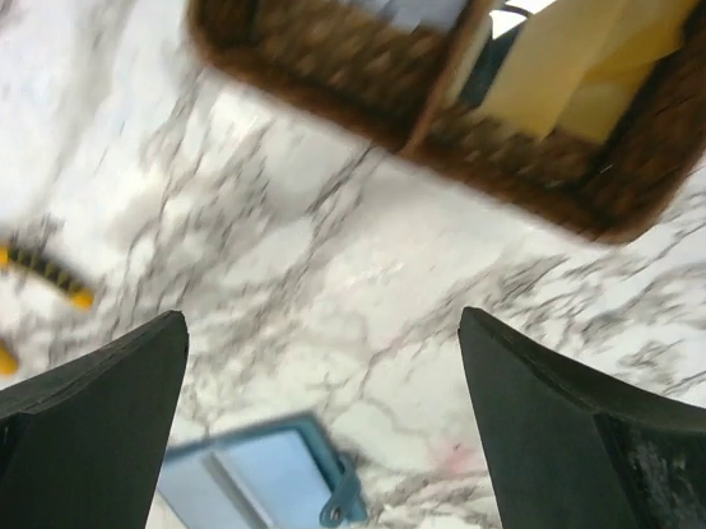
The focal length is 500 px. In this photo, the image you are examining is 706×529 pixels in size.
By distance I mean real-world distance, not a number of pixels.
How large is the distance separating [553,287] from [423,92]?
0.441 ft

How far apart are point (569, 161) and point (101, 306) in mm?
305

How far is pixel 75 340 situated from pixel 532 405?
13.77 inches

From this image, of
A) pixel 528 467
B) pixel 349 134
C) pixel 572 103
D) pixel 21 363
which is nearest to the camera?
pixel 528 467

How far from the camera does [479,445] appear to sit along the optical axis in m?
0.349

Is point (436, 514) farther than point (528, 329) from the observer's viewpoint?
Yes

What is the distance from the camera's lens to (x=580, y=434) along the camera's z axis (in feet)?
0.250

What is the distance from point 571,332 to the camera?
30.2 cm

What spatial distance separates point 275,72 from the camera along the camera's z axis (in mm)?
227

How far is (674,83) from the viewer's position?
0.213 m

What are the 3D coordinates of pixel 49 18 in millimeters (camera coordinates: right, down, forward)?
(-164, -133, 261)

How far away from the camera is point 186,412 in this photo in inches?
14.57

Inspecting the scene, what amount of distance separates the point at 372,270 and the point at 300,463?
0.517 feet

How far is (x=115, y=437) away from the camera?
0.101 metres

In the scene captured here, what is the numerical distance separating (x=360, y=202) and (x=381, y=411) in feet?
0.494

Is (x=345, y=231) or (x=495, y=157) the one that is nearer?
(x=495, y=157)

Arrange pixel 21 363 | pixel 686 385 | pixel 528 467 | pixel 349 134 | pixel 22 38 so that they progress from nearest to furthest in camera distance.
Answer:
pixel 528 467 < pixel 349 134 < pixel 22 38 < pixel 686 385 < pixel 21 363

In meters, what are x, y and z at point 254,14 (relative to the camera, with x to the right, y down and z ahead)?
(-0.048, -0.121, 0.238)

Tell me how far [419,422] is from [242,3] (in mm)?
275

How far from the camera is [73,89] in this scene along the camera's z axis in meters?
0.276

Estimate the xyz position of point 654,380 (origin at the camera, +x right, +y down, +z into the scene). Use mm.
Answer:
(185, 71, 310)

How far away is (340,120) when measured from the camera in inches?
7.38

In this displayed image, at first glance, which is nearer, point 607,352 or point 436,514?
point 607,352
